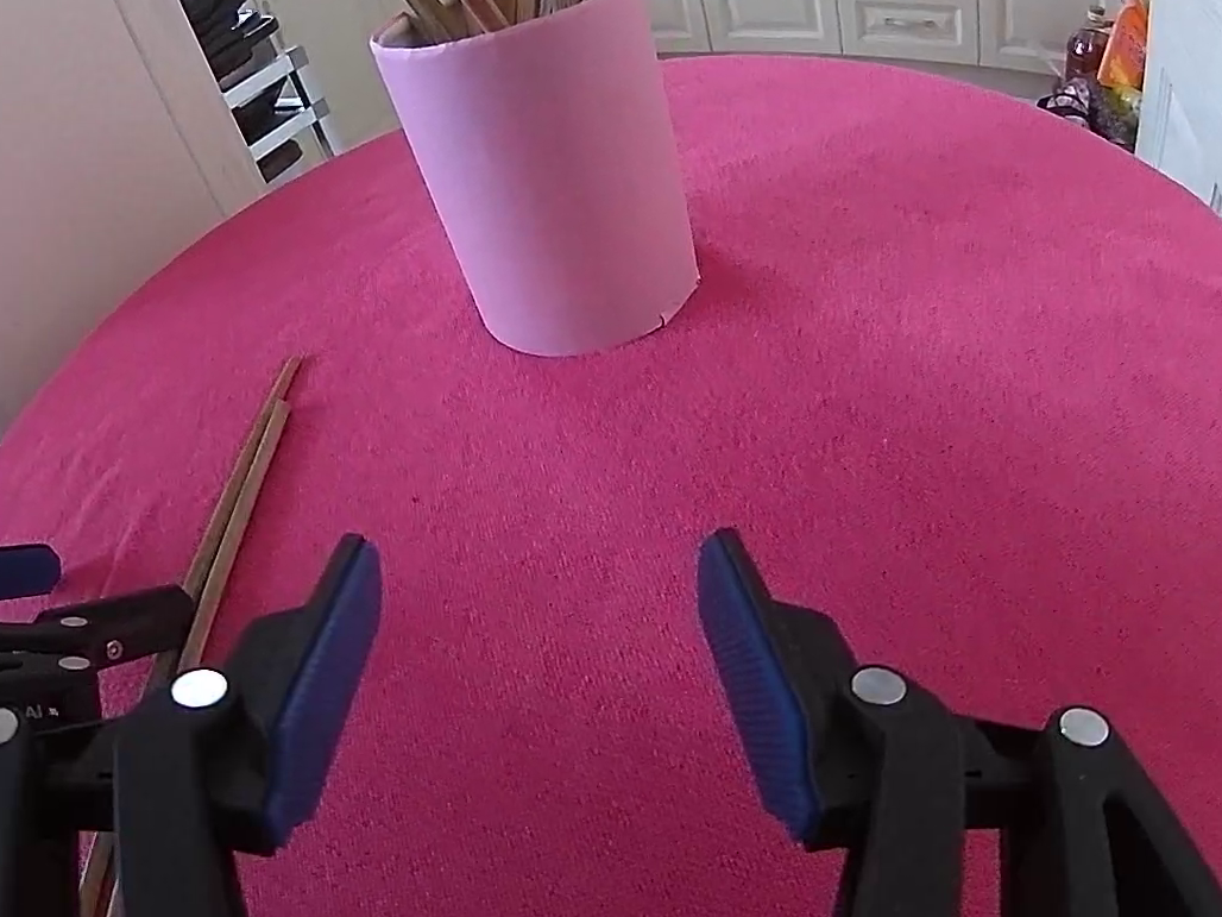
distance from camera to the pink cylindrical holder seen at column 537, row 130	18.5 centimetres
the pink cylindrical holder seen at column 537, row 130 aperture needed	7.4 centimetres
